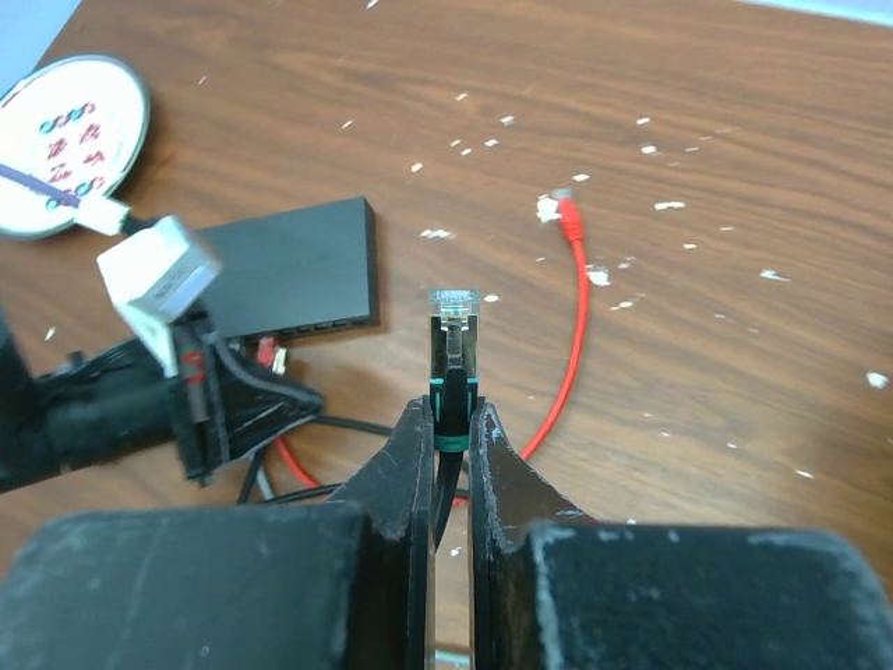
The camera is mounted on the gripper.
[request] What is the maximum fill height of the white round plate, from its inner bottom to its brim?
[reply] approx. 1.3 cm
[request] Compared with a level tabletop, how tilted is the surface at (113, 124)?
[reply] approx. 8 degrees
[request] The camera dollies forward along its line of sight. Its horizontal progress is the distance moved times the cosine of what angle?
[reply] approx. 69 degrees
